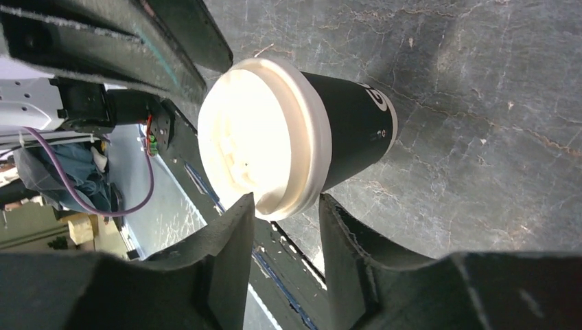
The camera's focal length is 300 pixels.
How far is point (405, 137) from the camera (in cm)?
21.4
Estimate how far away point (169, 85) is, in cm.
14.3
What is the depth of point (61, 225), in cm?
458.7
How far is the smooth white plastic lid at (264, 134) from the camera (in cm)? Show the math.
Physical size ≈ 7.9 cm
Edge pixels: (264, 59), (264, 218)
Size in pixels = 218 − 59 = 159 px
Distance = focal length × physical size ÷ size in pixels = 300 × 7.9 ÷ 159 = 14.9 cm
